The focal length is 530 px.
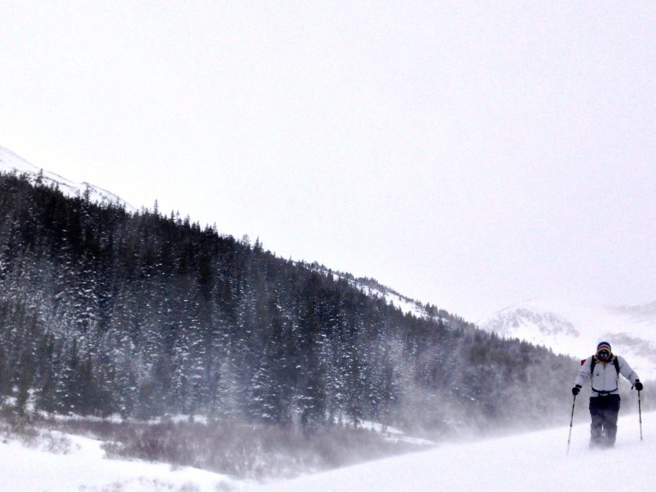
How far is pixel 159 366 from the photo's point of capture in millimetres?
51049

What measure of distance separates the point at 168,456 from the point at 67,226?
4714cm

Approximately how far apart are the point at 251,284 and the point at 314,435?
31.2m

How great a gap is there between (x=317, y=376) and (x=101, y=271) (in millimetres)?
27835

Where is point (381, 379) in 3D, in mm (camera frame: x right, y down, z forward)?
(7263, 18265, 72841)

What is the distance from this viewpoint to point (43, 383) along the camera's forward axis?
133ft

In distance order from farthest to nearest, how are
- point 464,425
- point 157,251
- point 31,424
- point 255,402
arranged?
point 464,425, point 157,251, point 255,402, point 31,424

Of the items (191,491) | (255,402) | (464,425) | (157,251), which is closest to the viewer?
(191,491)

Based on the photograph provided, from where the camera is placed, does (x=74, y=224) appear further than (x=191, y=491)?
Yes

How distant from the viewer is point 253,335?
6199 centimetres

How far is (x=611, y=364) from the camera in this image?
10040 millimetres

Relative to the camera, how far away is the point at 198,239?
75772 millimetres

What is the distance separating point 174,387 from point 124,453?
3253cm

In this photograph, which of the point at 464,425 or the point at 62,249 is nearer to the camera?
the point at 62,249

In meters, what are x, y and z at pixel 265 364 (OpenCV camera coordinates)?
(-6.95, 13.09, 58.02)

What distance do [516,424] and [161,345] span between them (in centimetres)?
5362

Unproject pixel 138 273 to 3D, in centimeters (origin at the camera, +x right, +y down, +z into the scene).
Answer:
(-2227, 322, 6109)

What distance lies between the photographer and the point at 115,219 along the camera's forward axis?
71.6 m

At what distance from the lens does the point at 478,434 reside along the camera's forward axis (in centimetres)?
6835

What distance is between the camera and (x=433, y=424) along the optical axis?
72766 millimetres

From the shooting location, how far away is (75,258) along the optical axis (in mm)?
57660

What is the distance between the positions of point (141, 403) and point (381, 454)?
22.7 meters

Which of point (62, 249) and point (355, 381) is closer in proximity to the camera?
point (62, 249)
